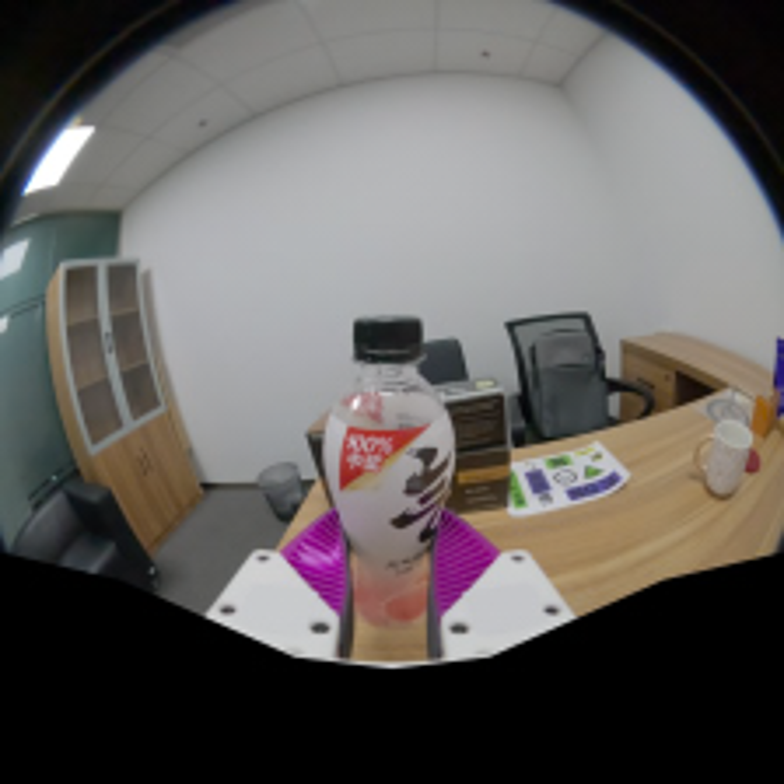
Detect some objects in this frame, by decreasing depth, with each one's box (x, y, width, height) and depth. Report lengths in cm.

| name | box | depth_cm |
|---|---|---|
| gray trash bin | [256, 462, 48, 60] | 153.0 |
| black mesh office chair | [420, 336, 49, 49] | 133.8 |
| black mesh office chair | [504, 312, 150, 132] | 99.9 |
| dark brown box | [304, 413, 28, 91] | 40.4 |
| colorful sticker sheet | [508, 441, 122, 77] | 38.8 |
| dark brown box | [448, 444, 63, 70] | 37.2 |
| dark brown box | [434, 378, 74, 74] | 35.3 |

